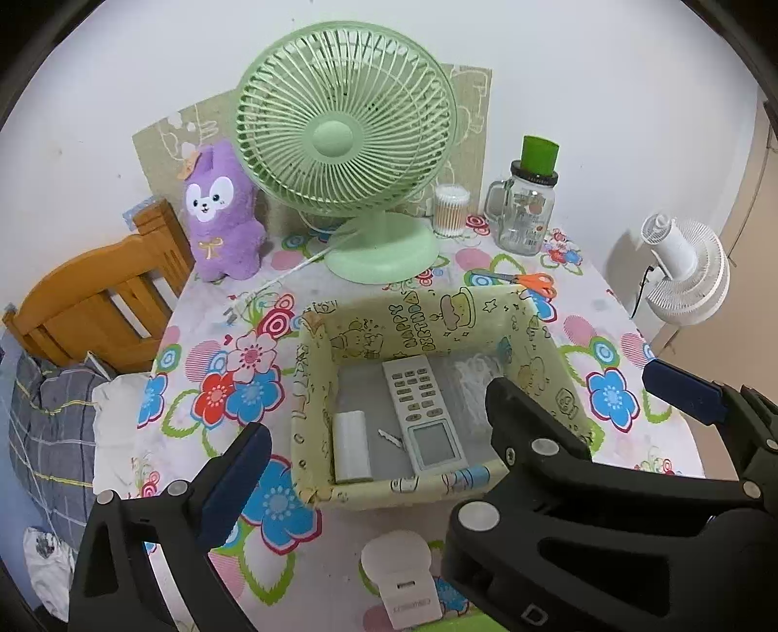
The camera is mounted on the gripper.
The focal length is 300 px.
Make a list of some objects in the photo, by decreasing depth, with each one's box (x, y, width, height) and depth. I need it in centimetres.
cotton swab container: [433, 184, 37, 53], 41.8 cm
orange scissors: [478, 271, 79, 29], 39.3 cm
glass mason jar mug: [485, 161, 73, 95], 37.6 cm
purple plush toy: [184, 140, 81, 141], 37.0 cm
white remote control: [383, 355, 85, 120], 23.4 cm
green electric fan: [233, 22, 223, 261], 19.3 cm

